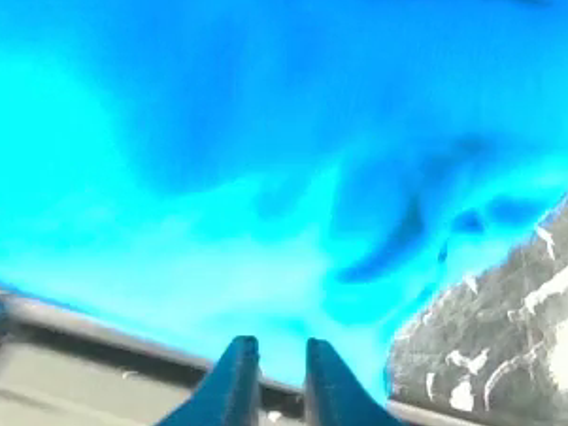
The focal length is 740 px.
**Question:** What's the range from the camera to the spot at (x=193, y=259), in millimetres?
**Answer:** 161 mm

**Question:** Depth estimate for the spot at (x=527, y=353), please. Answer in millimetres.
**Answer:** 220 mm

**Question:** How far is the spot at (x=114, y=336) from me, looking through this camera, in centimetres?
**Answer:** 28.4 cm

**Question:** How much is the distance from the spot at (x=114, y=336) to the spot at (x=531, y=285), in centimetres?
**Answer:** 16.0 cm

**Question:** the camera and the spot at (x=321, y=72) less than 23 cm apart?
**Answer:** yes

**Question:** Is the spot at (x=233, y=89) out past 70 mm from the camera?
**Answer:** yes

